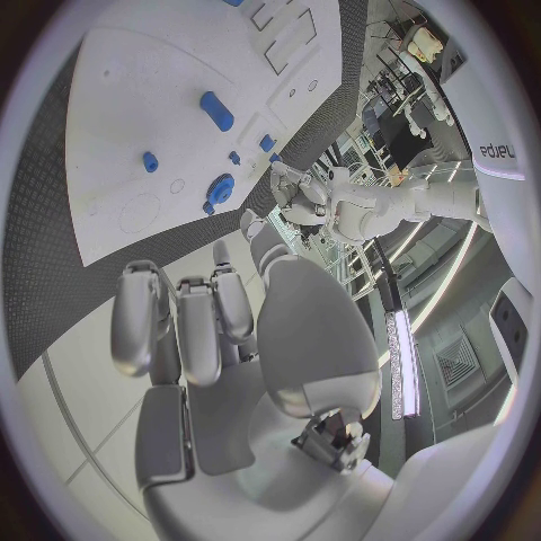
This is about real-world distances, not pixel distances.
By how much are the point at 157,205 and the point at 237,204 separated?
0.263 meters

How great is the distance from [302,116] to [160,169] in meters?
0.288

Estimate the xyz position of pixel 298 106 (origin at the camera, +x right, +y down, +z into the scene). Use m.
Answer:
(0.061, -0.244, 0.216)

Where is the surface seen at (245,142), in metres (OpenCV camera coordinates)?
(-0.034, -0.171, 0.219)

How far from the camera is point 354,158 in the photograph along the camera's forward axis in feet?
7.017

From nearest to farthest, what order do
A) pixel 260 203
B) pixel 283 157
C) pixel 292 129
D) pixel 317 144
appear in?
pixel 292 129
pixel 283 157
pixel 317 144
pixel 260 203

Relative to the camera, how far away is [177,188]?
194mm

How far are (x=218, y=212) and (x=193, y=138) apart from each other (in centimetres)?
23.0

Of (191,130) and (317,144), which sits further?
(317,144)

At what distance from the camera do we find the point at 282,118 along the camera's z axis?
225mm

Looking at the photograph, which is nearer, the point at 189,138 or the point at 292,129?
the point at 189,138

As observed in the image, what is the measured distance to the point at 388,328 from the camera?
19.63 inches

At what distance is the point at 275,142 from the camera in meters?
0.271

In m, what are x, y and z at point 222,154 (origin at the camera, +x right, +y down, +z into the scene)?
(-0.069, -0.147, 0.211)

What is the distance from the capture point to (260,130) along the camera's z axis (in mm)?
217

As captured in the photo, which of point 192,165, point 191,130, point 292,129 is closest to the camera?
point 191,130

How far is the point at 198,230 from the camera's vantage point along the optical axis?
0.361 meters

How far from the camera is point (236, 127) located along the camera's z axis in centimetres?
18.1

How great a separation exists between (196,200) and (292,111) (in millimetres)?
225

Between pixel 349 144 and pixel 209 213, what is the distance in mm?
2918

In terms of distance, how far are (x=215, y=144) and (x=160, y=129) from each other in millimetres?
95

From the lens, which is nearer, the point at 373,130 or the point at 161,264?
the point at 161,264

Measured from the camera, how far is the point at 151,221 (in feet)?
0.649
